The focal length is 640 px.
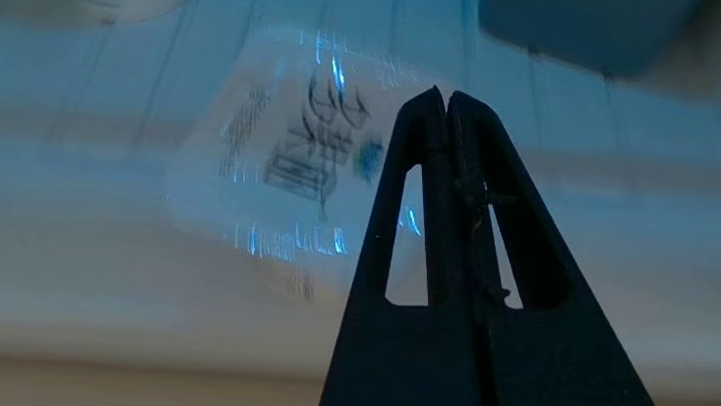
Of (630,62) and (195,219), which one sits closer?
(195,219)

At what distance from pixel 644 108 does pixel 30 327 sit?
0.23 metres

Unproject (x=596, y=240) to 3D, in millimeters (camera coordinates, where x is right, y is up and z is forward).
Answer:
(81, -13, 218)

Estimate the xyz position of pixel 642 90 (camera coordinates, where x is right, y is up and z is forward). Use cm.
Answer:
(11.5, 4.6, 25.0)

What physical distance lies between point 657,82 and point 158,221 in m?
0.20

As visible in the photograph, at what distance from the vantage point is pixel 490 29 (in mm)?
260

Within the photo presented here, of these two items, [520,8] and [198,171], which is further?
[520,8]

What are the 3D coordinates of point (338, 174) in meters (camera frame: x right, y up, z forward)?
(-0.006, 0.007, 0.157)

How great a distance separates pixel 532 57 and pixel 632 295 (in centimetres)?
10.6

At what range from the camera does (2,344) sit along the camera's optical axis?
0.22 meters

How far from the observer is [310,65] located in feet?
0.56

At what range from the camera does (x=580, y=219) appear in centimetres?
22.1

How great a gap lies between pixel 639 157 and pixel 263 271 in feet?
0.47

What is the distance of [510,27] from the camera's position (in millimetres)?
253

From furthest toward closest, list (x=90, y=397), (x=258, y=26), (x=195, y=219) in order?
(x=258, y=26) > (x=90, y=397) > (x=195, y=219)

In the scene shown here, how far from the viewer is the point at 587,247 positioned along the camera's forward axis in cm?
21.6

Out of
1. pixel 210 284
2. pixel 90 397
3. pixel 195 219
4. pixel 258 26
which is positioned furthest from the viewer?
pixel 258 26

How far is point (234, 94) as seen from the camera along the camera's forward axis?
0.545 feet

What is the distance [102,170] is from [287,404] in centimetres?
10.6

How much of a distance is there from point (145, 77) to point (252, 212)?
4.85 inches

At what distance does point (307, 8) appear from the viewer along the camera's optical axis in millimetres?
270

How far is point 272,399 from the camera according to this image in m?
0.24
